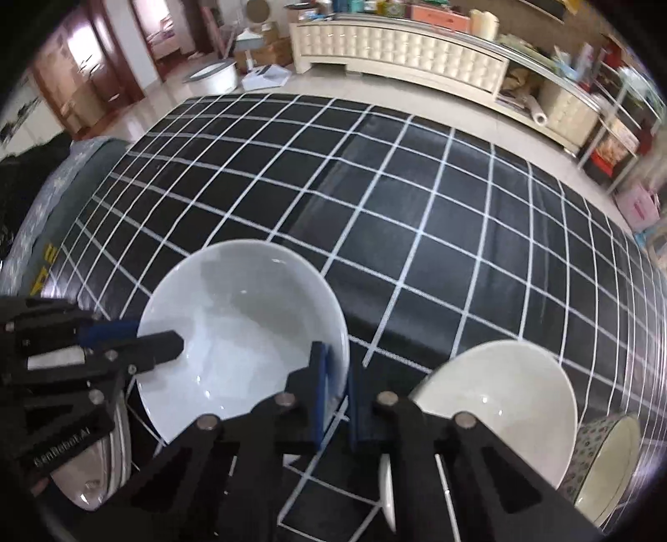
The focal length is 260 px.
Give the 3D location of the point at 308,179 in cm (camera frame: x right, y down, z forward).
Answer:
(-2.3, -9.0, 21.0)

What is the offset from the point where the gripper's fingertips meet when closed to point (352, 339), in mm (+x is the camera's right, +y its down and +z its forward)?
(10, -1, 29)

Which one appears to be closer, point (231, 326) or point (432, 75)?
point (231, 326)

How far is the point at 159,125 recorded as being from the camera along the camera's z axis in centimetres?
29.6

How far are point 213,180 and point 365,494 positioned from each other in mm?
291

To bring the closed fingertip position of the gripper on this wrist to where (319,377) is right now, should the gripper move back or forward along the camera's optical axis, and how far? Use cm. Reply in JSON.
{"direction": "back", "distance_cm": 3.7}

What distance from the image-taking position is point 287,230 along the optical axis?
0.625 ft

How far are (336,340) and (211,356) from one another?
0.278 ft

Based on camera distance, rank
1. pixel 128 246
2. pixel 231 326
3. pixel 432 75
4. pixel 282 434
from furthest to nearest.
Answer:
pixel 432 75 → pixel 128 246 → pixel 231 326 → pixel 282 434

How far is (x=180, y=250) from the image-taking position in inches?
7.52

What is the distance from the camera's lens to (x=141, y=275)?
185 mm

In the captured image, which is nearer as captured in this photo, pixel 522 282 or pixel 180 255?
pixel 522 282

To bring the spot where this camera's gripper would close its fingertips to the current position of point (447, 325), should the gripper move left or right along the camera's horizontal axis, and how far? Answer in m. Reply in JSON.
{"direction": "right", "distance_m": 0.073}

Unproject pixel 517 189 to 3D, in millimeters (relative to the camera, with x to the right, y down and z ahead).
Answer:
(186, -95, 199)

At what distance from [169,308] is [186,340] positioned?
0.075 ft

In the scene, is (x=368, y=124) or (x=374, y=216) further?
(x=368, y=124)

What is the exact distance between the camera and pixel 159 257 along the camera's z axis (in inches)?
7.48

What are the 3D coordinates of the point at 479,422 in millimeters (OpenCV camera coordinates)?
(45, 43, 61)

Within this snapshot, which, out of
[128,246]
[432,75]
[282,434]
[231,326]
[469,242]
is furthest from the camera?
[432,75]

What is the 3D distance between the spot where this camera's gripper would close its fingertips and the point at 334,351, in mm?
21

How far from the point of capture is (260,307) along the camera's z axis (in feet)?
0.47

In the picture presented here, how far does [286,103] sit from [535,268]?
13.29 inches

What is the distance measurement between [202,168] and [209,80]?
4.403 ft

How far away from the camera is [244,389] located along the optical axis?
0.14 meters

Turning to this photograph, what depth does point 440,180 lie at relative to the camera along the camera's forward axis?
204mm

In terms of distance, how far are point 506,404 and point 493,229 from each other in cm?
14.0

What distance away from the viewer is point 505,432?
10.9 cm
